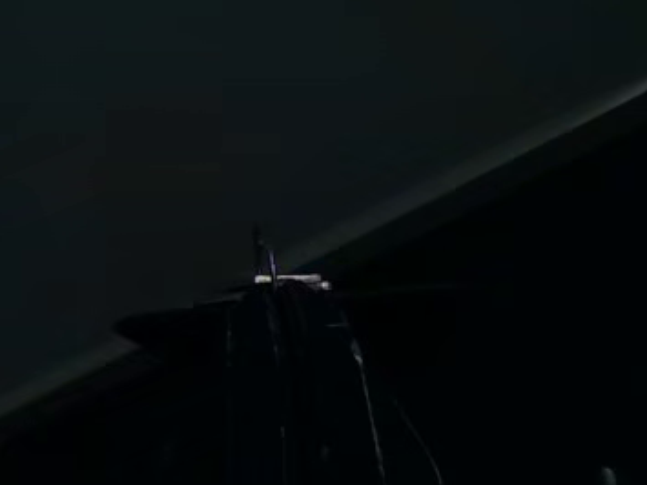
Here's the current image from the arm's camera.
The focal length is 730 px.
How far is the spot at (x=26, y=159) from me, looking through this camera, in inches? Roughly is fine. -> approx. 13 in
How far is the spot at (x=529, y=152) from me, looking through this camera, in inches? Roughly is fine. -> approx. 26 in
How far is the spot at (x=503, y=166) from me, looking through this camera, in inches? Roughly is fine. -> approx. 26 in
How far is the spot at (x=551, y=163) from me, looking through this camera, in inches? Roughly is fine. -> approx. 28 in
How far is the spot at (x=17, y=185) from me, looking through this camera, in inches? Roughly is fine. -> approx. 13 in
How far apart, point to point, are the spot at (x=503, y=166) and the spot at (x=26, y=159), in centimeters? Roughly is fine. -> approx. 45 cm
